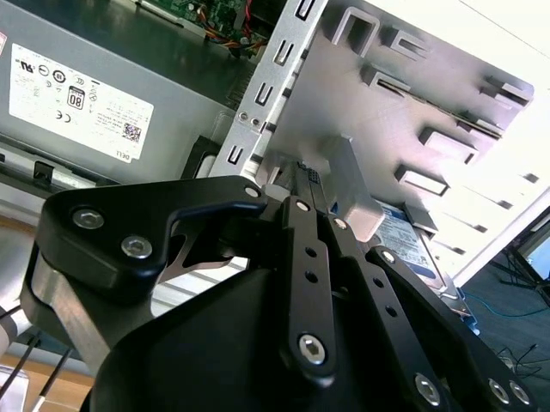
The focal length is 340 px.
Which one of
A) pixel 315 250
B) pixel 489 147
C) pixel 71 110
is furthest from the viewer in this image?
pixel 489 147

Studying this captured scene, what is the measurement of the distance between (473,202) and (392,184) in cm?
10.6

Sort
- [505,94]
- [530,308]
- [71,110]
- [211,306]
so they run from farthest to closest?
[530,308], [505,94], [71,110], [211,306]

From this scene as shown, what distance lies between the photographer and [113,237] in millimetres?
75

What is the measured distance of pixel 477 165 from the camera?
0.368m

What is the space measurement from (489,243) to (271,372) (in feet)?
1.506

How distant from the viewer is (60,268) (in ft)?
0.242

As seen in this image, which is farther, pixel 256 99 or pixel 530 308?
pixel 530 308

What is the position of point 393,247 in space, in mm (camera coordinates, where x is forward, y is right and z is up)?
(315, 110, -41)

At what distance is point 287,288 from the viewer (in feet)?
0.251

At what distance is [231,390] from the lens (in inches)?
2.23

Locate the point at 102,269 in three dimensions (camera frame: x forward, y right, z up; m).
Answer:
(0.069, -0.035, -0.013)

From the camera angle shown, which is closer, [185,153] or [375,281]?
[375,281]

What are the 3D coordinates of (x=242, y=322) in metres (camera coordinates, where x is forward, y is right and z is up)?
(0.071, -0.007, -0.025)

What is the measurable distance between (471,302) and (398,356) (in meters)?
1.878

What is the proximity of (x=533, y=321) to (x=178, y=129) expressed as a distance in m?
2.132

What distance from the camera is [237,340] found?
0.067 m

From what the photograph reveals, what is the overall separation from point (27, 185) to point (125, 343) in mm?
204

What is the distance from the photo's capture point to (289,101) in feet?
1.118

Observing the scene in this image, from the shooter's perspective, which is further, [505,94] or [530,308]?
[530,308]

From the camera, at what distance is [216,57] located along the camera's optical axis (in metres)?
0.271

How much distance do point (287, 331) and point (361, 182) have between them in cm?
22.2

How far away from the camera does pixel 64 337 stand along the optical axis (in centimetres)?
8.2
